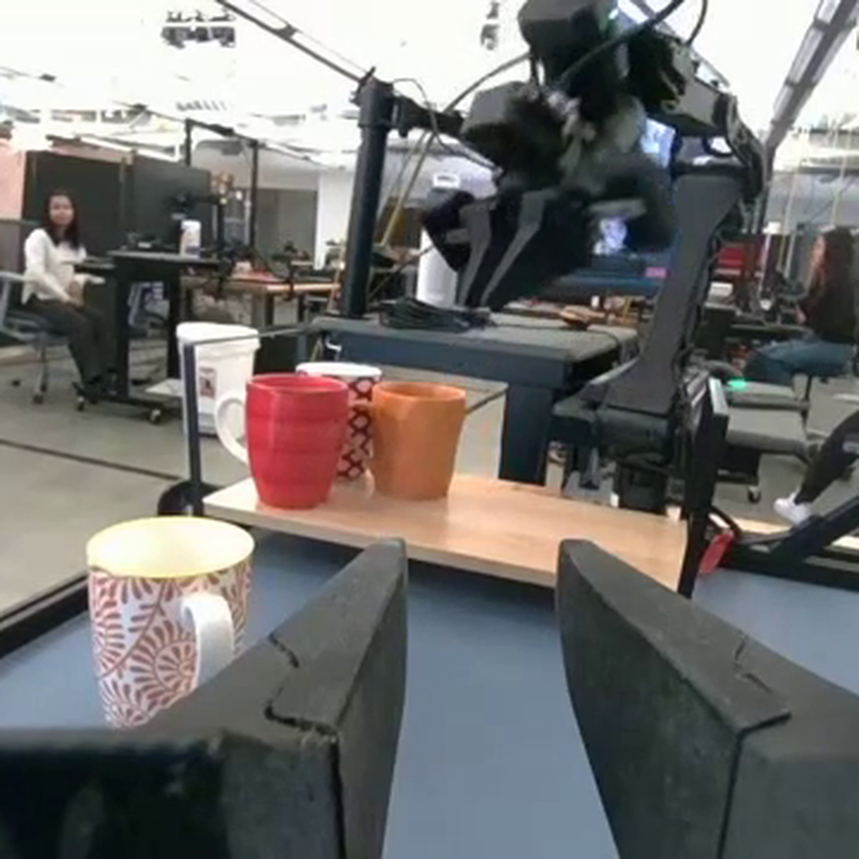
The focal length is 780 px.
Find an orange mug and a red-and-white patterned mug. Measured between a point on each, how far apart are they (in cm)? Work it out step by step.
Orange mug: at (416, 406), depth ≈ 67.7 cm
Red-and-white patterned mug: at (172, 561), depth ≈ 38.5 cm
Offset across the image ≈ 15.1 cm
Depth offset = 67.7 − 38.5 = 29.2 cm
Total distance = √(offset across the image² + depth offset²) = √(15.1² + 29.2²) = 32.9 cm
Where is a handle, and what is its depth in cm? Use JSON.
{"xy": [204, 607], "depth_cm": 36.6}
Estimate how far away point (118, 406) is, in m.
4.902
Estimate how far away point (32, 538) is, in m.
2.848
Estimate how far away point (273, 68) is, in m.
5.217
